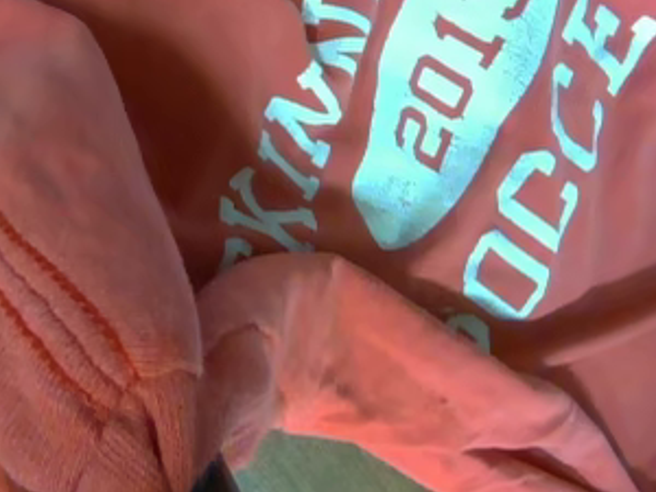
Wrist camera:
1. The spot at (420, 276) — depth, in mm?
264 mm
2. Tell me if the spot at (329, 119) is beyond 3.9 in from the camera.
yes
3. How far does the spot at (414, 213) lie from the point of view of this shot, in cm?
25.8 cm
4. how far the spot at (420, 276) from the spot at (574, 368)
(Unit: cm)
8.3 cm
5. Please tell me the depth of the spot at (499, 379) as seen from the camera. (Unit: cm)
26.3 cm
